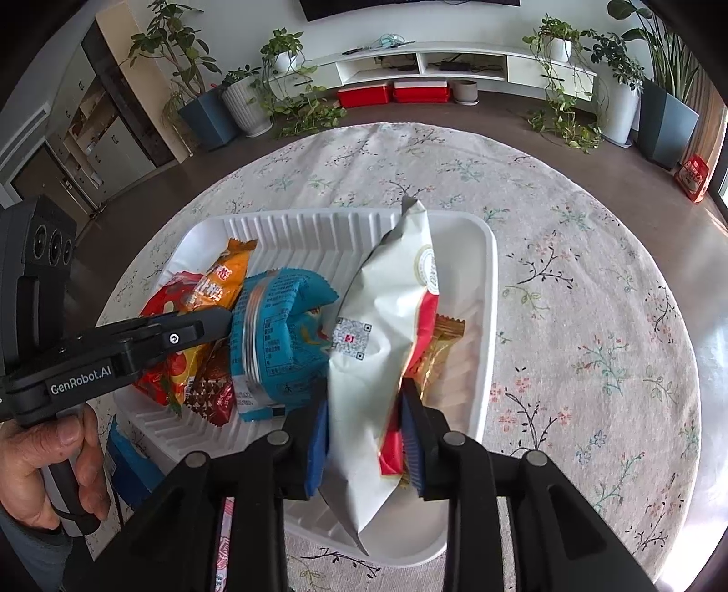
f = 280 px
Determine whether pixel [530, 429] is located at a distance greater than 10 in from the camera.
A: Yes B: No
B
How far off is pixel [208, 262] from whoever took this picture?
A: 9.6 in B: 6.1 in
A
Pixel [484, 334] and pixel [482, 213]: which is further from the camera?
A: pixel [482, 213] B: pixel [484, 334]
A
